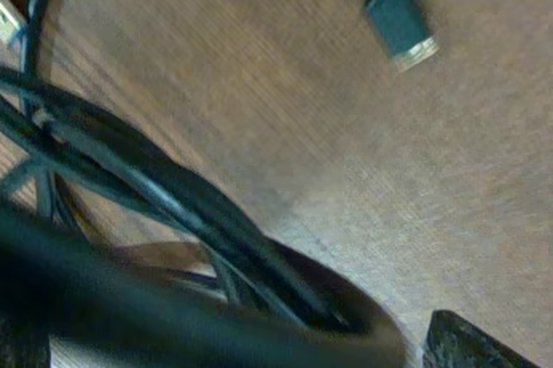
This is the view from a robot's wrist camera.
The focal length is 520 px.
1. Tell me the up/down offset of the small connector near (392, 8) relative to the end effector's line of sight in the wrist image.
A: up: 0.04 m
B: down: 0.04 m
A: up: 0.04 m
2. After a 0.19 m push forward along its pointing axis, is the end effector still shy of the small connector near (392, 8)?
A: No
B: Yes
A: No
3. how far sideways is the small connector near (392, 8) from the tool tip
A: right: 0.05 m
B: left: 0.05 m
A: right: 0.05 m
